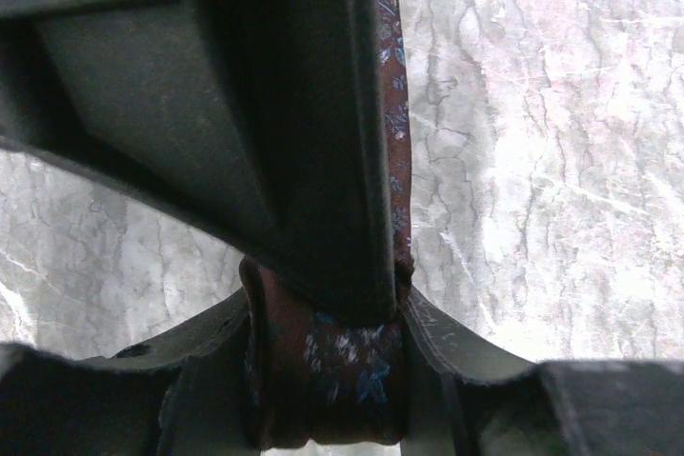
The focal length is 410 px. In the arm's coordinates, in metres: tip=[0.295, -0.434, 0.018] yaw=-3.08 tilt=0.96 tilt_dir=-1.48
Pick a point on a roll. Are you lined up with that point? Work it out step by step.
Roll: pixel (331, 366)
Going straight down, the gripper lands at: (335, 278)
Error right in the picture ≈ 0.002 m
Error up in the picture ≈ -0.021 m
Picture right, in the arm's axes = (cos(yaw), sin(yaw)) = (cos(-3.08), sin(-3.08)) = (-0.998, -0.062)
Picture up, in the arm's axes = (-sin(yaw), cos(yaw)) = (0.062, -0.998)
Move = error right · picture right + error up · picture up = 0.002 · (-0.998, -0.062) + (-0.021) · (0.062, -0.998) = (-0.003, 0.021) m
New position = tip + move = (0.295, -0.434) + (-0.003, 0.021) = (0.292, -0.413) m
Length of the move = √((-0.003)² + 0.021²) = 0.021 m
Lined up (within 0.02 m)? 0.021 ≥ 0.02, so no
